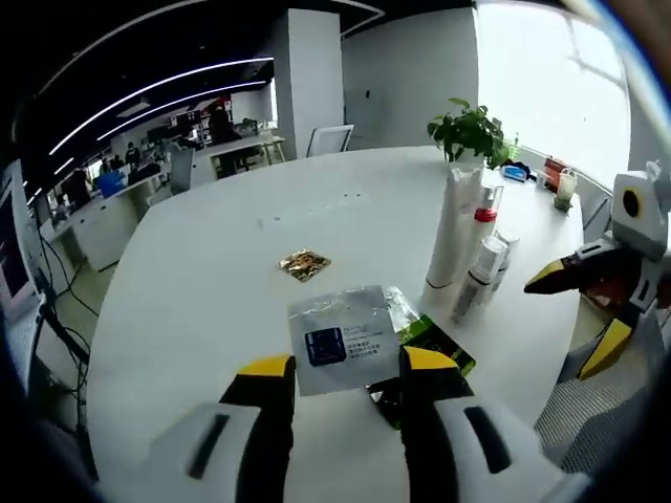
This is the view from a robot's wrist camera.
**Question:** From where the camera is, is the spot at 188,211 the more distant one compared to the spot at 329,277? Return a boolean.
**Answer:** true

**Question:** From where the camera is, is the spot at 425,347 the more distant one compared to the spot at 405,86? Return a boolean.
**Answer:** false

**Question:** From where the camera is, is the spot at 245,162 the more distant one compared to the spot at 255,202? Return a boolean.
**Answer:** true

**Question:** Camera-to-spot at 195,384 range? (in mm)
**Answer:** approximately 186 millimetres

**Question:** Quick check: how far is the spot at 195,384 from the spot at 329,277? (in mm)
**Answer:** approximately 248 millimetres

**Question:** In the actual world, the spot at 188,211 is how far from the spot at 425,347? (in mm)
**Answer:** approximately 750 millimetres

